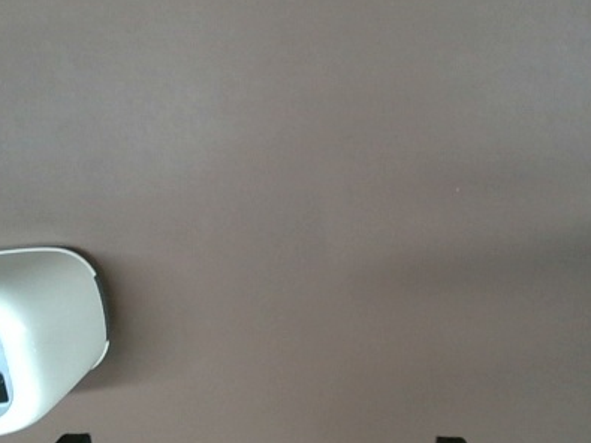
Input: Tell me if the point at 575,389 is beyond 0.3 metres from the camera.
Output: Yes
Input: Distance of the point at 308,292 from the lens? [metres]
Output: 0.599 metres
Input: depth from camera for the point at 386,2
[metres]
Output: 0.558 metres
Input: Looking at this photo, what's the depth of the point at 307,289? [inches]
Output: 23.5 inches
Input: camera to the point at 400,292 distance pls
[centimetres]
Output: 59.7 centimetres
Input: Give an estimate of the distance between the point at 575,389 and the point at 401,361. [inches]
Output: 7.5 inches
